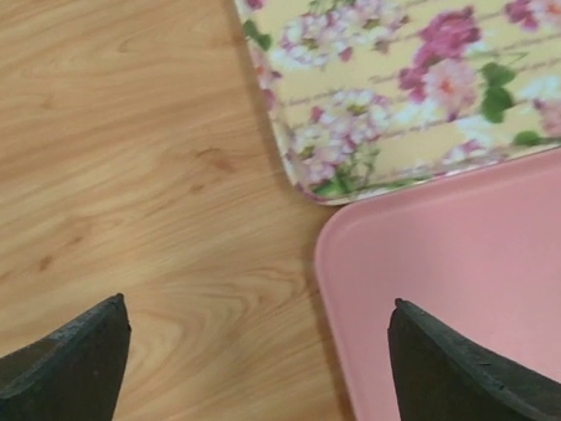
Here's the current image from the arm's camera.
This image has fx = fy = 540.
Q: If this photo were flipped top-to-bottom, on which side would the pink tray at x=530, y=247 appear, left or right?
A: right
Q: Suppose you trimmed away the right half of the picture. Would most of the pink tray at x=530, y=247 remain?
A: no
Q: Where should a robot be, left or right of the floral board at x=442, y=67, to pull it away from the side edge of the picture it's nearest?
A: left
